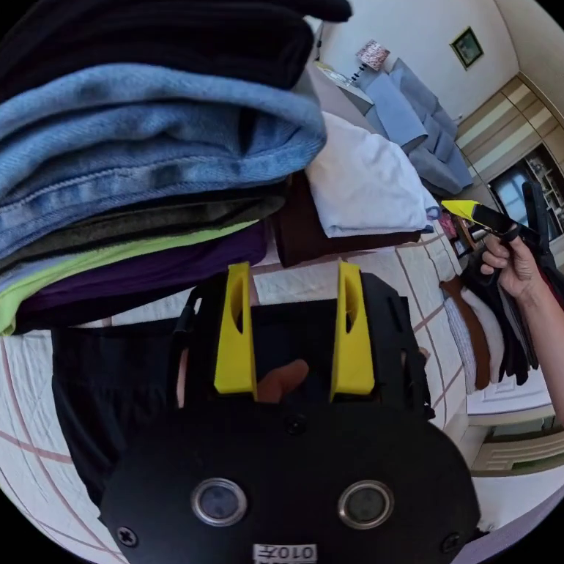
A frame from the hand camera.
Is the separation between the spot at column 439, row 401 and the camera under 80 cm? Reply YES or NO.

YES

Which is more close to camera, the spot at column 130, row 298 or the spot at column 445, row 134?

the spot at column 130, row 298

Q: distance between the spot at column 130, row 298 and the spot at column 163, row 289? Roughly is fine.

about 5 cm

